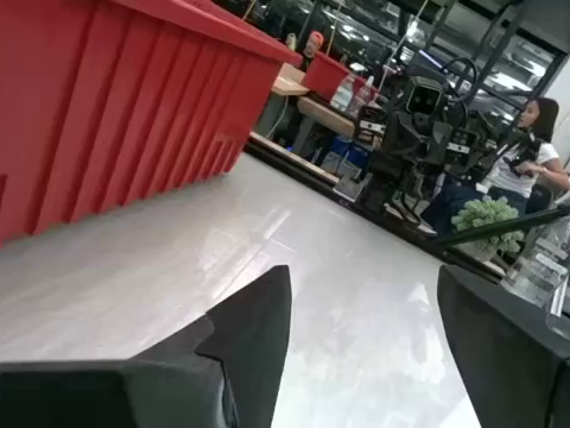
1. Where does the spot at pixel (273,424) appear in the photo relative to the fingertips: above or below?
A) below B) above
A)
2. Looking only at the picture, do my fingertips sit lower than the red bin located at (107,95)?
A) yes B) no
A)
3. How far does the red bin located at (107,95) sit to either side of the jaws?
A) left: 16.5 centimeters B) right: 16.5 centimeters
A)
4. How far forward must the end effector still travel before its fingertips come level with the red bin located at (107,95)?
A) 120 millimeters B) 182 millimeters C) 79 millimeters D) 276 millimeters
B)
